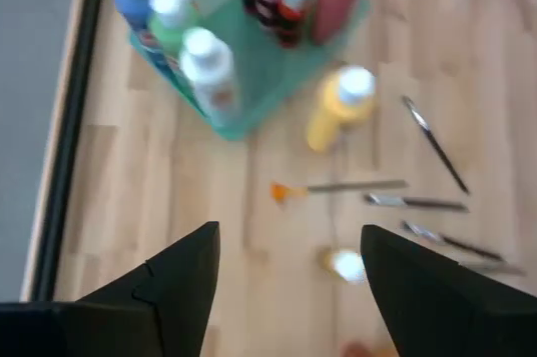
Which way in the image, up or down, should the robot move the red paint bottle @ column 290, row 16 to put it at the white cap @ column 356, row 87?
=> down
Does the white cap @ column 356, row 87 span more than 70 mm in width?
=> No
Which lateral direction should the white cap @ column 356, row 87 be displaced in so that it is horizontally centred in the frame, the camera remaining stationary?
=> left
